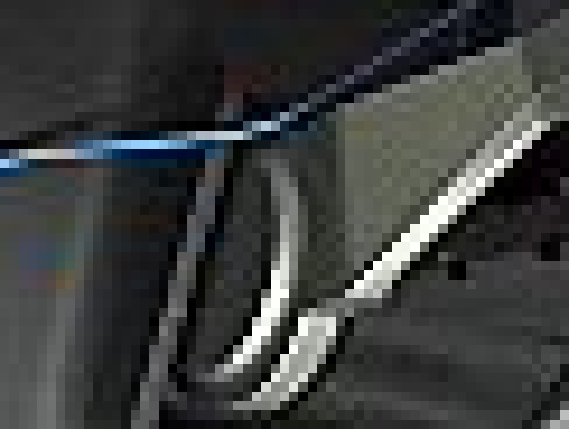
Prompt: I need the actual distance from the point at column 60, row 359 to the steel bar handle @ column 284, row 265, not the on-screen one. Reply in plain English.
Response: The distance of the point at column 60, row 359 from the steel bar handle @ column 284, row 265 is about 0.105 metres.

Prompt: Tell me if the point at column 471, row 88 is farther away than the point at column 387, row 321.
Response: no

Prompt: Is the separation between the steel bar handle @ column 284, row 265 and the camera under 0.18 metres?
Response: no

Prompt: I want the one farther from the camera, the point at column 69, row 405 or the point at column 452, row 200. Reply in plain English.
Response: Between the point at column 69, row 405 and the point at column 452, row 200, the greater distance from the camera belongs to the point at column 69, row 405.

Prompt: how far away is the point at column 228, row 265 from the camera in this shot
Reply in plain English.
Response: Looking through the camera, the point at column 228, row 265 is about 0.353 metres away.

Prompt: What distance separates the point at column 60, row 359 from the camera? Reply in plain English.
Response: Measured from the camera, the point at column 60, row 359 is 0.358 metres away.

